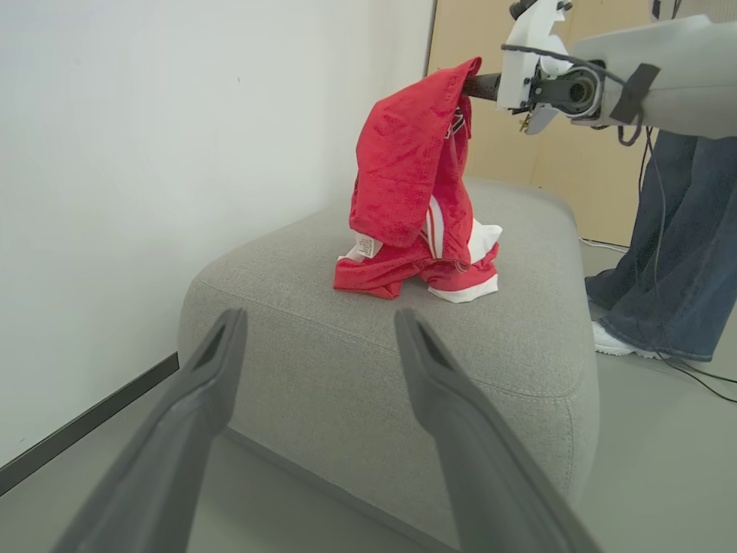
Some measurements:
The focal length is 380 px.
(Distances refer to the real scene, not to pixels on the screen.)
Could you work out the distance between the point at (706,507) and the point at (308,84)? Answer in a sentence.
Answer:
The Euclidean distance from the point at (706,507) to the point at (308,84) measures 129.3 cm.
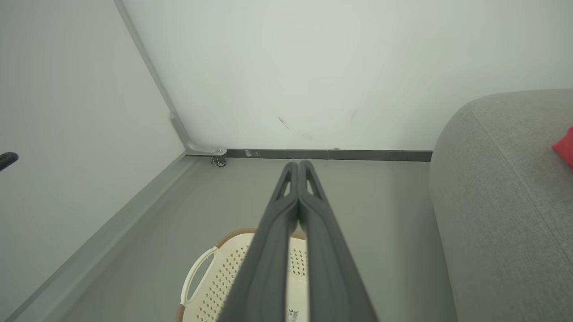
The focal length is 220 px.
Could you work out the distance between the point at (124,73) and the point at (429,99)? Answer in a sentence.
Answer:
The Euclidean distance from the point at (124,73) to the point at (429,99) measures 94.9 cm.
